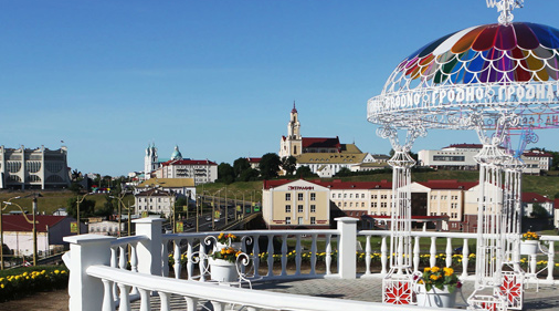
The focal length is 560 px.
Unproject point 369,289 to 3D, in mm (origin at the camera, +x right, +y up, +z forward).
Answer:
(1592, -2369, 9915)

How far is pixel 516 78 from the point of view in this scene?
6.80 meters

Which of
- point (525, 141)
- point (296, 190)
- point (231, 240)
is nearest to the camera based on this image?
point (231, 240)

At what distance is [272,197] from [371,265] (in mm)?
55774

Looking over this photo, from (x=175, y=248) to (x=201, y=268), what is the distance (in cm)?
110

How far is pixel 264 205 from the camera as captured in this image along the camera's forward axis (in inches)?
2986

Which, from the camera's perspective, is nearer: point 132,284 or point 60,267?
point 132,284

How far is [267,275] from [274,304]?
7383mm

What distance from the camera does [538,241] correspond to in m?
10.6

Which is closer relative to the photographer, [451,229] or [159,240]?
[159,240]

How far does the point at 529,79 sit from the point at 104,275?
5.32 m

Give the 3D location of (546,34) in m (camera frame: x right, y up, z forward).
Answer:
(3.51, 1.58, 7.40)

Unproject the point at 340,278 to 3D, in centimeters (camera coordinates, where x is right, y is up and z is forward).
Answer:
(120, -241, 1096)

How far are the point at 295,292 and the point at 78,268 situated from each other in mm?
4726

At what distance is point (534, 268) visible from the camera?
1055cm

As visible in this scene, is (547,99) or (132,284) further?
(547,99)

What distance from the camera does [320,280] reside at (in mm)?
10753

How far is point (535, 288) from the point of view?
10311mm

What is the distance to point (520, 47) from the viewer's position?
7099 mm

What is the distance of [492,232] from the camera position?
8299mm

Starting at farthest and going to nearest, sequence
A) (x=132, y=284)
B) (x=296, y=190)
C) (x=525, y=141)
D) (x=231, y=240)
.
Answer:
(x=296, y=190) > (x=525, y=141) > (x=231, y=240) > (x=132, y=284)

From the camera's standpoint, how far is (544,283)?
10.7 metres

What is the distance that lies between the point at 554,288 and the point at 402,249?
3129 millimetres
